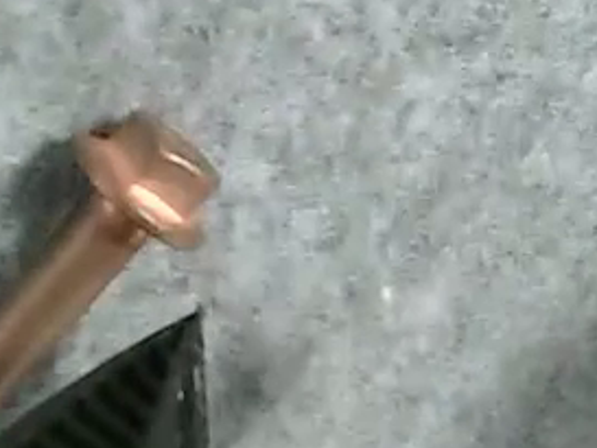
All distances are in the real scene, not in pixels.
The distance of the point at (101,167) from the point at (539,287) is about 88 millimeters.
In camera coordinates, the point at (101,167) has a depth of 121 millimeters.
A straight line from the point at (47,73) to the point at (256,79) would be 28 millimeters long.
